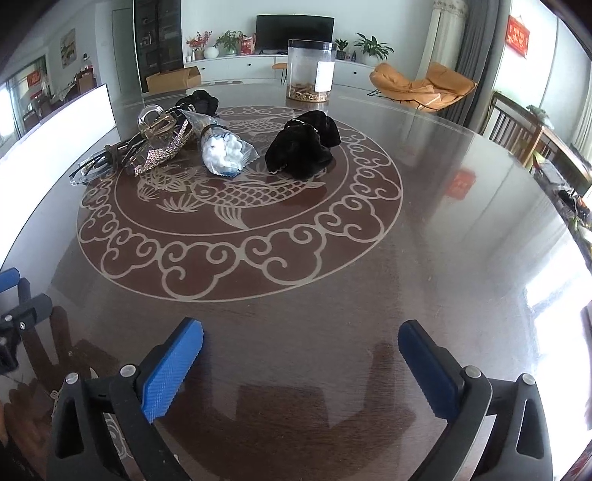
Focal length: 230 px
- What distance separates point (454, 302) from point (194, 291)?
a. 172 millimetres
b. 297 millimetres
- a
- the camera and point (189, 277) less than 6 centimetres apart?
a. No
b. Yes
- a
